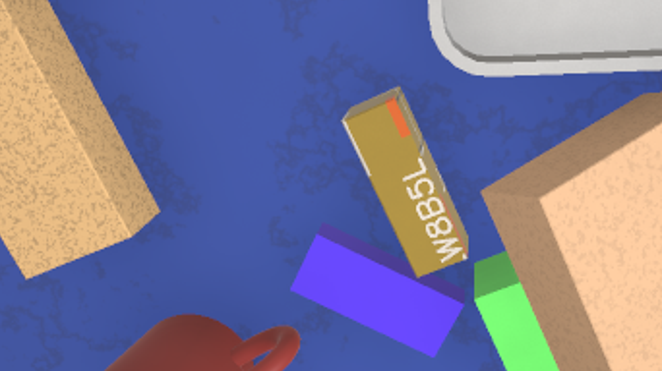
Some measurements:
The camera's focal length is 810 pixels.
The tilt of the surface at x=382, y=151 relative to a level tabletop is 0°.
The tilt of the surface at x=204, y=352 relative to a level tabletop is 85°.
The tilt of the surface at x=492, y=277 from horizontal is 90°.
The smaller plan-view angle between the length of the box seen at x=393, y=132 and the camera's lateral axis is 64°.
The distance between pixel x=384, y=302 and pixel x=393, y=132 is 8.6 cm.
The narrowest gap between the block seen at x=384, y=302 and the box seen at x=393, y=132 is 0.7 cm.
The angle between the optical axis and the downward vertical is 19°.
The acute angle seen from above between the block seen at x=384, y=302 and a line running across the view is 24°.
